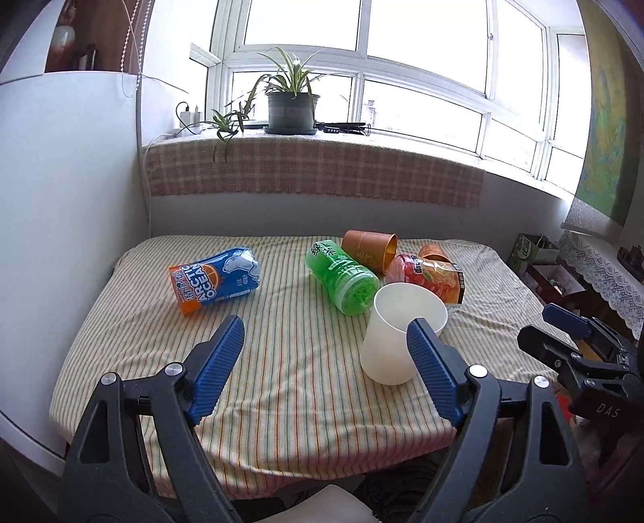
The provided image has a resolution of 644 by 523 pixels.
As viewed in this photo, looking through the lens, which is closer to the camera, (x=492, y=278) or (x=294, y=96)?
(x=492, y=278)

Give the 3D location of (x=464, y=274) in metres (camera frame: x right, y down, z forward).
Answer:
(0.282, 0.039, 0.439)

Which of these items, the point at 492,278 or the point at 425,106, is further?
the point at 425,106

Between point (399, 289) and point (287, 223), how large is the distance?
40.5 centimetres

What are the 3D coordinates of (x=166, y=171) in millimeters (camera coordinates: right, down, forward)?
(-379, -201, 487)

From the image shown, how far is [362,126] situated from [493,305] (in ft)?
2.499

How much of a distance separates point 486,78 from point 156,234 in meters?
1.942

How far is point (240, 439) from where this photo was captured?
0.172m

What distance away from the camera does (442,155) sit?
0.575 meters

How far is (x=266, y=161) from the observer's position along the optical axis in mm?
519

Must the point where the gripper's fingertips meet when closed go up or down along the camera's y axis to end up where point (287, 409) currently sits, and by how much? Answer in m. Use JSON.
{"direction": "down", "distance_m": 0.116}

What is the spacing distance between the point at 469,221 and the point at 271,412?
72.2 cm

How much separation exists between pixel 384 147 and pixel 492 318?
435 mm

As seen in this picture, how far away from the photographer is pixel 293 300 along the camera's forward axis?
13.68 inches

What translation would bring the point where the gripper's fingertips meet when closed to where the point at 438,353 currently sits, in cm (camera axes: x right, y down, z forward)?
(4.3, 0.2, -5.0)

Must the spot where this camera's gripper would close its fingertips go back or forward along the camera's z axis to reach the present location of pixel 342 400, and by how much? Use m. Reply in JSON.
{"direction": "forward", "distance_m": 0.091}

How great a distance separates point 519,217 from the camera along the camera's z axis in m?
0.687

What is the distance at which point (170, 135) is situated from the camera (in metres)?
0.545

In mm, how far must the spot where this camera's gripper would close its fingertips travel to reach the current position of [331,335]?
179

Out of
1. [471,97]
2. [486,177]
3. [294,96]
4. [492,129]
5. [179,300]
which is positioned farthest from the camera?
[492,129]

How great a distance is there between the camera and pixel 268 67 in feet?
3.091

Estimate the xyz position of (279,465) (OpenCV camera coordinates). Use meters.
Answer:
(-0.039, 0.185, 0.157)

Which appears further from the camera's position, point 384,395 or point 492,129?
point 492,129

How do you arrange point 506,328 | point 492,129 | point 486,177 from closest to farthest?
point 506,328 → point 486,177 → point 492,129

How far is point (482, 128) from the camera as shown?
1.216m

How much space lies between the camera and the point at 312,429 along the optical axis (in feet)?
0.621

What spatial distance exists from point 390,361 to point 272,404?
4.83 inches
